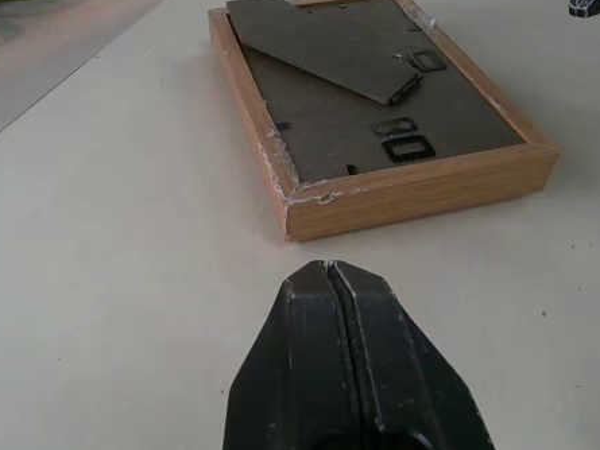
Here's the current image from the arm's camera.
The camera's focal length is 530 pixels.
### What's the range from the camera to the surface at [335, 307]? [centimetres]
7.3

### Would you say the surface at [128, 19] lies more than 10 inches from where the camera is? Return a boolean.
true

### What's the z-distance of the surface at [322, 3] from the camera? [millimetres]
309

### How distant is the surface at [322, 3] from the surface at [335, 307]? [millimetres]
274

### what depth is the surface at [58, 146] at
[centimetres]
25.7

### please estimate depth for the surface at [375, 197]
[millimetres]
210

